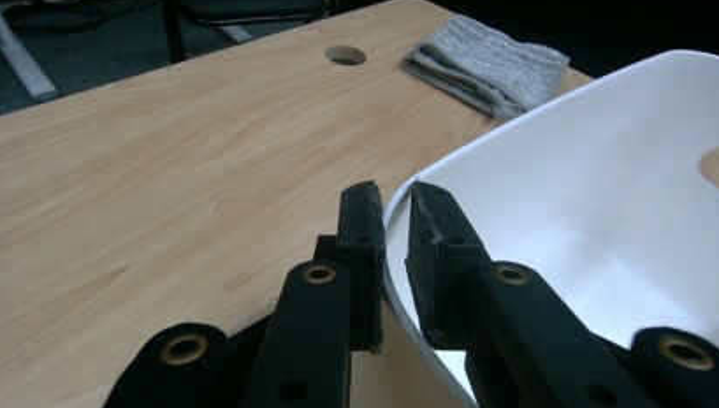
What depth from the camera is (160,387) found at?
5.0 cm

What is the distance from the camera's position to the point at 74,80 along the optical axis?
51.61 inches

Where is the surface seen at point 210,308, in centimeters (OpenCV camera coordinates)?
(-8.8, 6.2, 22.5)

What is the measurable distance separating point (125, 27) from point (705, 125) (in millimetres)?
1939

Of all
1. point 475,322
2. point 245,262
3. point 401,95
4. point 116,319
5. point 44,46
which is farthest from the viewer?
point 44,46

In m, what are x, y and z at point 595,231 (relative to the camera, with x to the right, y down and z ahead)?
(0.164, 0.019, 0.265)

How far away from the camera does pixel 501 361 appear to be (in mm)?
64

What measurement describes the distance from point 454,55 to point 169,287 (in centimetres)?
37.9

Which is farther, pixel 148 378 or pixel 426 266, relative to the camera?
pixel 426 266

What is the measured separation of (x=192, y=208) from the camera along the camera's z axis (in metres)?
0.272

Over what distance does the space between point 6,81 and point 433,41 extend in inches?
59.51

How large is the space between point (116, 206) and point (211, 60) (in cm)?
21.1

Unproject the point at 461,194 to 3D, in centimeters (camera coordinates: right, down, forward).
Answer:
(4.6, -0.4, 17.4)

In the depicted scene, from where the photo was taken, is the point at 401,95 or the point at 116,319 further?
the point at 401,95

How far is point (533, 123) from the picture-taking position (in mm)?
177

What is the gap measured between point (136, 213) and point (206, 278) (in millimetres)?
76

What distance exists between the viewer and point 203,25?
35.08 inches

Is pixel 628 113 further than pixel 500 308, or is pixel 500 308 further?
pixel 628 113

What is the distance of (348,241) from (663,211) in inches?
10.14

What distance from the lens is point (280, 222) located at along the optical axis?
27.5 centimetres

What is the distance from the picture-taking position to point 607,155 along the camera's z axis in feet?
0.785

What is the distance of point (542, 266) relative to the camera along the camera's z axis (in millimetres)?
254

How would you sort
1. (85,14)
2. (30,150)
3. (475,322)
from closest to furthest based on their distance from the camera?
(475,322)
(30,150)
(85,14)
